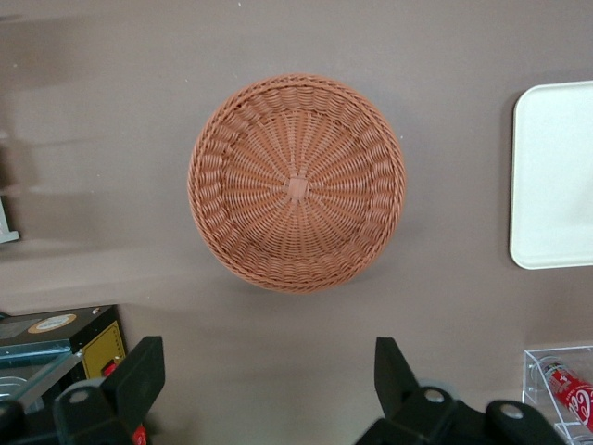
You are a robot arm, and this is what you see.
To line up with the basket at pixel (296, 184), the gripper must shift right.
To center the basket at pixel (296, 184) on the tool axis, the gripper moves 0.01 m right and 0.05 m up.
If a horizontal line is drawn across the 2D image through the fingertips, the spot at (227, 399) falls below it.
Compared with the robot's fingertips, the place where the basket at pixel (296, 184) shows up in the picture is higher.
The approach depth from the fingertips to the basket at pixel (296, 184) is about 0.38 m.
